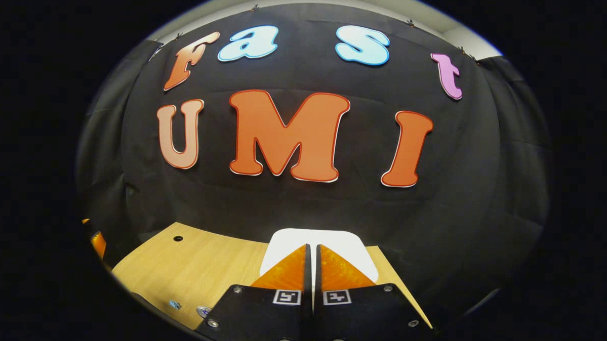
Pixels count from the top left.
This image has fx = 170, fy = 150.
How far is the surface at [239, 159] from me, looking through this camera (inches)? 19.0 inches
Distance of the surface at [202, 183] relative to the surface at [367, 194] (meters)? 0.606 meters
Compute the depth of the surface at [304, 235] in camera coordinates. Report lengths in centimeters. 33.5 centimeters
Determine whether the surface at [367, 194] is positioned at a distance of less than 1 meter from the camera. yes
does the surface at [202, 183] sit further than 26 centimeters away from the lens yes
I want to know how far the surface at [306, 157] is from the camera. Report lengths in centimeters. 46.5 centimeters
